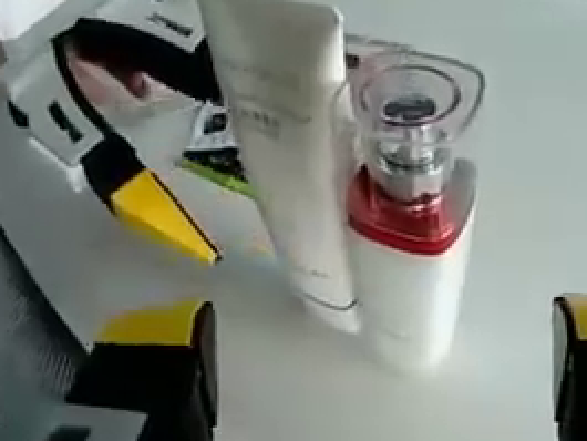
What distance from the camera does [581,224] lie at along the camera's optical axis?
10.18 inches

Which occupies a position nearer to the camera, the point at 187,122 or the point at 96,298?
the point at 96,298

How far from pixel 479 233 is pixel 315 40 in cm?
19.7

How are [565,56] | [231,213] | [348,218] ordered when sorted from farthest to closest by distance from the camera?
[565,56] > [231,213] > [348,218]

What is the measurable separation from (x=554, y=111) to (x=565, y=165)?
6.1 centimetres

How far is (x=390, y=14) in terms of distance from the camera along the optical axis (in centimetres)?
46.6

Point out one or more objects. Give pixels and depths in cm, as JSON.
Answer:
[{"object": "red-collared pump bottle", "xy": [410, 231], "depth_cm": 13.7}]

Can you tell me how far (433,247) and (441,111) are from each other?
0.043m

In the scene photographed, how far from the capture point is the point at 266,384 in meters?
0.244

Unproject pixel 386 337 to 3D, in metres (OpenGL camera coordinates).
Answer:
(0.040, -0.055, -0.206)

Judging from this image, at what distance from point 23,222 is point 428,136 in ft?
1.174

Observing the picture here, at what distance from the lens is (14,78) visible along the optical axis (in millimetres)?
185

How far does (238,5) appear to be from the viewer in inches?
5.12

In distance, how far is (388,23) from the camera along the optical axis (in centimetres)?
45.2

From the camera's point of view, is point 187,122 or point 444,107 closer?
point 444,107

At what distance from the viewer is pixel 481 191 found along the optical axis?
0.964ft

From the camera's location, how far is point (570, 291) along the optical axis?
0.770ft

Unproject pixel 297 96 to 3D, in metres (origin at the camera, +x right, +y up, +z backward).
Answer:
(0.001, 0.037, -0.138)
